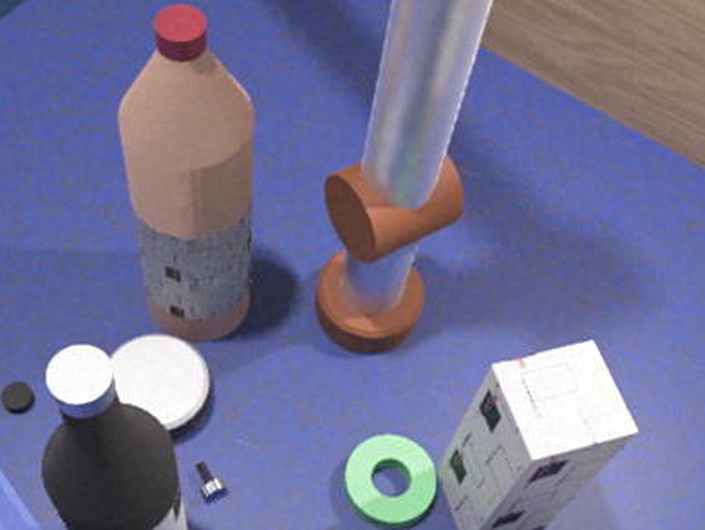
Say the depth of the bottle @ x=114, y=482.
=> 485 mm
Give me the depth of the can @ x=163, y=380.
=> 717 mm
How far off is point x=456, y=158 from whoever took this picture?
=> 916 mm
Farther one, point x=557, y=494 or point x=510, y=102?
=> Point x=510, y=102
Quick one: depth of point x=17, y=480?
=> 696 mm
